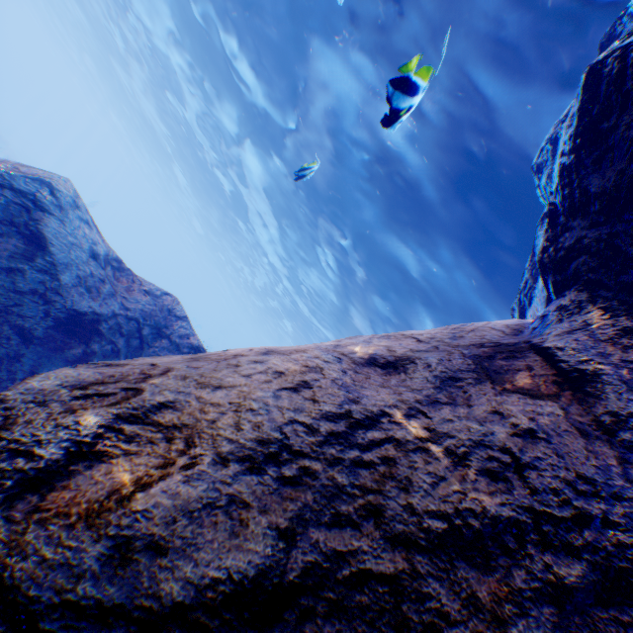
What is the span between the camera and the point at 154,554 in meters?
1.03

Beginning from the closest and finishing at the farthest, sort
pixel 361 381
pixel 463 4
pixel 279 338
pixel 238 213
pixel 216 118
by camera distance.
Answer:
pixel 361 381, pixel 463 4, pixel 216 118, pixel 238 213, pixel 279 338

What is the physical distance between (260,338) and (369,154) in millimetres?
57440

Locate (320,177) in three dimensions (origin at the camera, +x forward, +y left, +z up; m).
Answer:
(12.72, -0.18, 5.58)

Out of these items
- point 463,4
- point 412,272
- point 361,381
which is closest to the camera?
point 361,381

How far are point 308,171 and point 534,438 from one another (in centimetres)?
547

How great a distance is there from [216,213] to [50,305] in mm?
28841

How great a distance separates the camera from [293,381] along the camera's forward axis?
1.81 metres

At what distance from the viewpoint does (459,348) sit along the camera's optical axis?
243 cm

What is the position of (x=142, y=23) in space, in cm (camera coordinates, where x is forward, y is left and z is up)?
(1783, 978, 1652)

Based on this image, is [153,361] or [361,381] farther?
[153,361]

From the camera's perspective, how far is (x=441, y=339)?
8.66ft

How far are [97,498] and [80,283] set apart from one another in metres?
4.70

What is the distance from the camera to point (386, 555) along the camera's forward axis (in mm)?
1227

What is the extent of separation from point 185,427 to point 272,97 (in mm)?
13986

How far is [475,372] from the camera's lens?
2109mm

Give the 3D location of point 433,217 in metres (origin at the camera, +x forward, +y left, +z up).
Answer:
(9.26, -3.43, 2.91)

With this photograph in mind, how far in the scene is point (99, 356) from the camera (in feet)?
15.9

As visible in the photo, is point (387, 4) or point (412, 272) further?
point (412, 272)

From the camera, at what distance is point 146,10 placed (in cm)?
1644

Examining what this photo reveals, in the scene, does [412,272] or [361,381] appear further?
[412,272]

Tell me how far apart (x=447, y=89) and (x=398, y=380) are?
751 centimetres

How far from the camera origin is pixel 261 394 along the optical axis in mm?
1624
